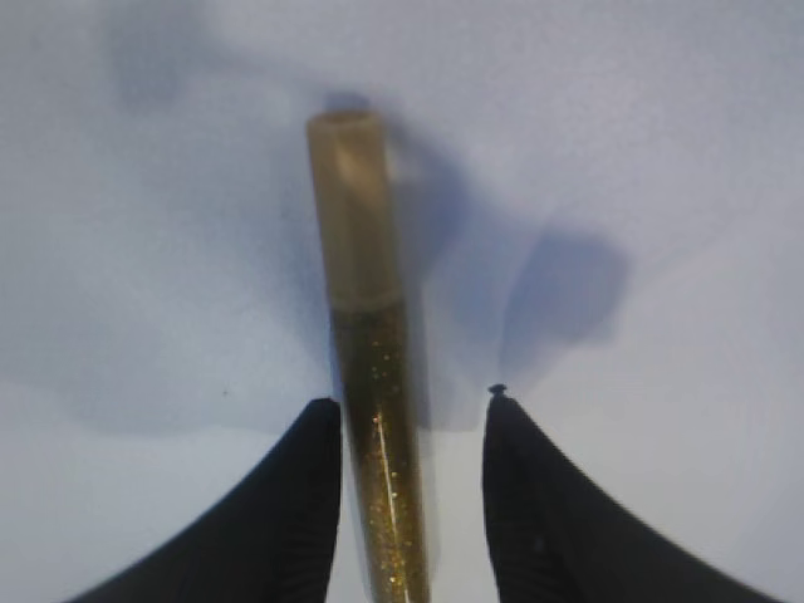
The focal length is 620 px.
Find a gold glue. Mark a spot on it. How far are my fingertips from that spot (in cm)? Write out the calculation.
Where the fingertips would meet: at (414, 443), depth ≈ 12.0 cm
Gold glue: at (367, 378), depth ≈ 11.3 cm
Forward = object depth - fingertip depth = 11.3 - 12.0 = -0.7 cm
Right of the fingertips ≈ -0.9 cm
Down from the fingertips ≈ -1.4 cm
Straight-line distance = √(forward² + right² + down²) = √((-0.7)² + (-0.9)² + (-1.4)²) = 1.8 cm
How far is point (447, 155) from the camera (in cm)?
10.6
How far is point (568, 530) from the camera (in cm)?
7.5
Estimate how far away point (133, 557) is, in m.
0.15
